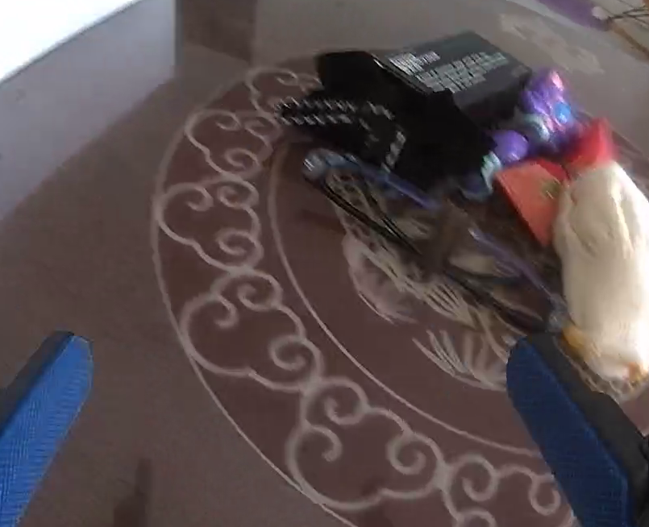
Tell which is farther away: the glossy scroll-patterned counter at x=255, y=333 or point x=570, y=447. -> The glossy scroll-patterned counter at x=255, y=333
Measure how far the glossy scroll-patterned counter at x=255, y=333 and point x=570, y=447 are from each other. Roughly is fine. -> About 118 millimeters
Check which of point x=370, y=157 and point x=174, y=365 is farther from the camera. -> Point x=370, y=157
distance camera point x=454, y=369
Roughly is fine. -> About 185 millimeters
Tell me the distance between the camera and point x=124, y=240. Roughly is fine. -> About 188 millimeters
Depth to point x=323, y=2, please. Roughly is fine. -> About 347 millimeters
